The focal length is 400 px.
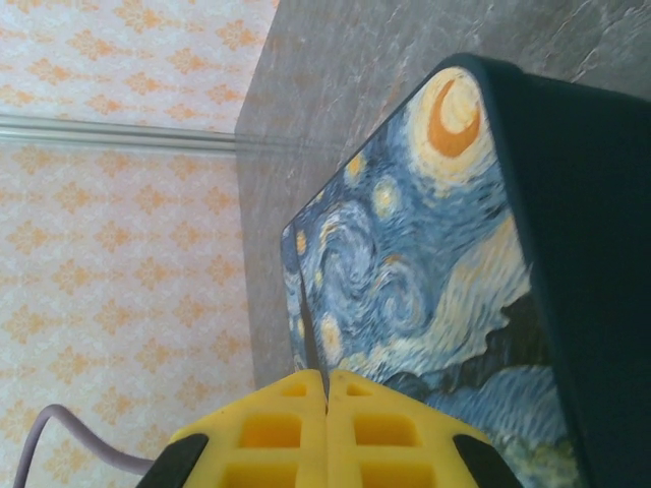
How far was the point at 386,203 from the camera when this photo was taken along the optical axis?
0.133 metres

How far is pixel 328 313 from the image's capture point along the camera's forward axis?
0.182m

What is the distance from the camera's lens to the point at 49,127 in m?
0.685

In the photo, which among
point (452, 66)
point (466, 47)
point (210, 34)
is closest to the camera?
point (452, 66)

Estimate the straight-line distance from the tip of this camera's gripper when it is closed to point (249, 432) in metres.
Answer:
0.028

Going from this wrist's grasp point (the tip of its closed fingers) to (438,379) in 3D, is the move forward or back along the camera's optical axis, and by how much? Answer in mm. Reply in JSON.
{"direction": "forward", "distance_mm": 18}

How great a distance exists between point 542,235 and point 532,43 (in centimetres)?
12.1

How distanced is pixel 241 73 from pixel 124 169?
0.298 meters

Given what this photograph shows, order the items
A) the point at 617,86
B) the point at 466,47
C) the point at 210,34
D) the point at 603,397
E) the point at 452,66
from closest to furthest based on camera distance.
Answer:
1. the point at 603,397
2. the point at 452,66
3. the point at 617,86
4. the point at 466,47
5. the point at 210,34

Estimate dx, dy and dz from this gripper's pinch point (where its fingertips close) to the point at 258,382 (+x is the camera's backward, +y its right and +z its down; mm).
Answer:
(-530, -112, 188)

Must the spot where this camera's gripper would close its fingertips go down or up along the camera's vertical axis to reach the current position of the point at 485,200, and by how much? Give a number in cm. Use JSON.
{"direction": "up", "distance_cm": 4.5}

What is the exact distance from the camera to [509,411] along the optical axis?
89 mm

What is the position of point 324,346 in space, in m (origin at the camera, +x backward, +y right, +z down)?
(-0.186, -0.002, 0.049)

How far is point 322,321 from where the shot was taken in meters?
0.187

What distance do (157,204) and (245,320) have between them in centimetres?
27.5

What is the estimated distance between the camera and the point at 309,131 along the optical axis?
400 millimetres

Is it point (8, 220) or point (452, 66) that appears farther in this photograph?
point (8, 220)

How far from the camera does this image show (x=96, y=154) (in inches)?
28.56

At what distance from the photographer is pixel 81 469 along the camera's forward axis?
0.603m

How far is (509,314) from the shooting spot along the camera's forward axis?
8.8 centimetres

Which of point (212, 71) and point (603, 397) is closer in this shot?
point (603, 397)

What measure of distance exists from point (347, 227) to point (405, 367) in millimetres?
59

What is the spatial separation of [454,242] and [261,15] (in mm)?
527

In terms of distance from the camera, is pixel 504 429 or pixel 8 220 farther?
pixel 8 220

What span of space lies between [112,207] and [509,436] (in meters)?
0.768

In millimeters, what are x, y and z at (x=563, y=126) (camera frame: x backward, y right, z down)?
(-100, 59, -29)

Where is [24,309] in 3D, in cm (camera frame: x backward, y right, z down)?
(-62.8, -48.6, 11.0)
